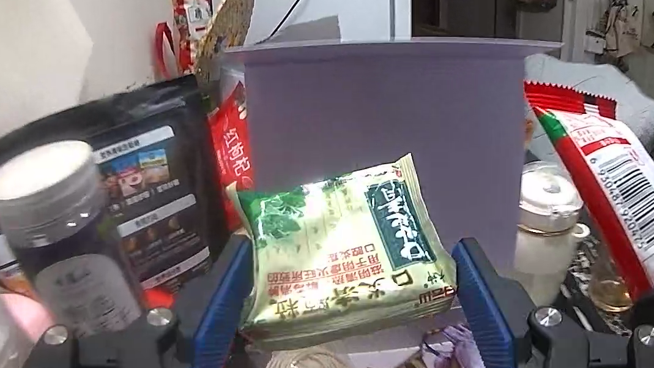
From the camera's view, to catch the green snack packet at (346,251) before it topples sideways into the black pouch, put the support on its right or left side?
left
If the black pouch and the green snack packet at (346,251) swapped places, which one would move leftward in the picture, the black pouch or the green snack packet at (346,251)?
the green snack packet
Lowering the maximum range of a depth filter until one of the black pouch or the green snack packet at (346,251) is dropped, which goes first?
the black pouch
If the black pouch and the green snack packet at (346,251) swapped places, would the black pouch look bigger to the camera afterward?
yes
